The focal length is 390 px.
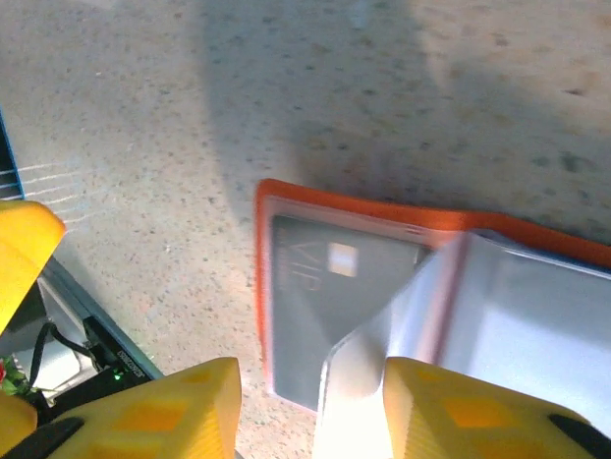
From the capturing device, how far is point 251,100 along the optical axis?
0.158 meters

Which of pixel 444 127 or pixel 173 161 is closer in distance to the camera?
pixel 444 127

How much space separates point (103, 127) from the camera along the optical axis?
0.260 meters

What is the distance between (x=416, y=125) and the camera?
11.5 centimetres

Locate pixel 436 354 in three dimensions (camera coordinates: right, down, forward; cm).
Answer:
(4.3, 4.1, 12.6)

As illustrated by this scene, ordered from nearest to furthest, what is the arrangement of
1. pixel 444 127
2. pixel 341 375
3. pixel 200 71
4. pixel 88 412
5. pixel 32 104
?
1. pixel 88 412
2. pixel 341 375
3. pixel 444 127
4. pixel 200 71
5. pixel 32 104

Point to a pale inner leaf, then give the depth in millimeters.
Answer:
[501,319], 111 millimeters

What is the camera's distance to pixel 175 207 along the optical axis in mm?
227

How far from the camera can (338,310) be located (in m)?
0.130

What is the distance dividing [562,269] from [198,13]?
164 mm

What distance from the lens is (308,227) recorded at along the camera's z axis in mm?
125

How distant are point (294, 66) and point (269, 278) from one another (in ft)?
0.254

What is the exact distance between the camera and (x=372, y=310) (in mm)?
123

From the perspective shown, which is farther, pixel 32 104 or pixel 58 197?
pixel 58 197

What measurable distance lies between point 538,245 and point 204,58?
0.490ft

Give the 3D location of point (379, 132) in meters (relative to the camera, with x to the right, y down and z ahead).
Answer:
(0.024, -0.031, 0.124)

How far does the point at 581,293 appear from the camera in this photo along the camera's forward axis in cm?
9.6

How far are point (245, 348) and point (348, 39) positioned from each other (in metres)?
0.171
